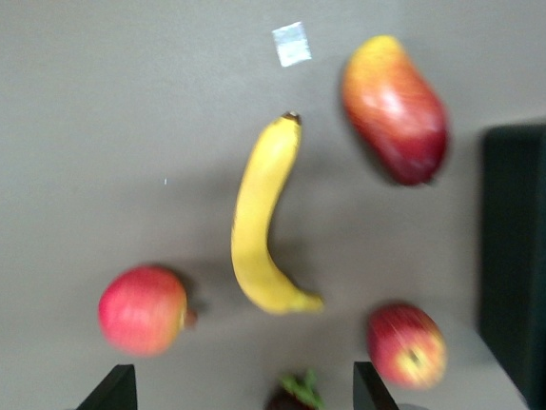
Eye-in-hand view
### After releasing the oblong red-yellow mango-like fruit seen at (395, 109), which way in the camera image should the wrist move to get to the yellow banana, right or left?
left

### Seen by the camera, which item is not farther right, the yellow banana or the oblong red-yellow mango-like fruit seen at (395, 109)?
the yellow banana

